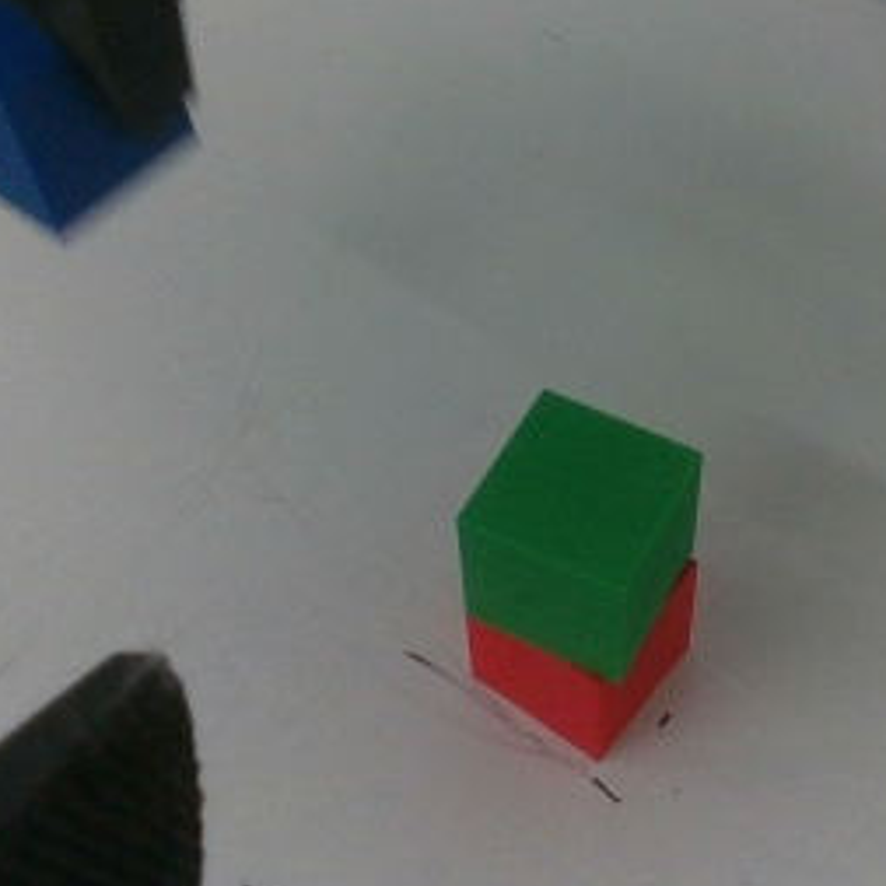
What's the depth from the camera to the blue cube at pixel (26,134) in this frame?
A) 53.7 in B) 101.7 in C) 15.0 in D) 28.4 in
C
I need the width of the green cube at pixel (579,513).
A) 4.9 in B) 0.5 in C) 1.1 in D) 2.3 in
D
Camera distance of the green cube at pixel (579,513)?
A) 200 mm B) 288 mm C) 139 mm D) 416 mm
D
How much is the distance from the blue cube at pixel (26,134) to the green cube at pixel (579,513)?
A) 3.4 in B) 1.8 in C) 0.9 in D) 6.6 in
D
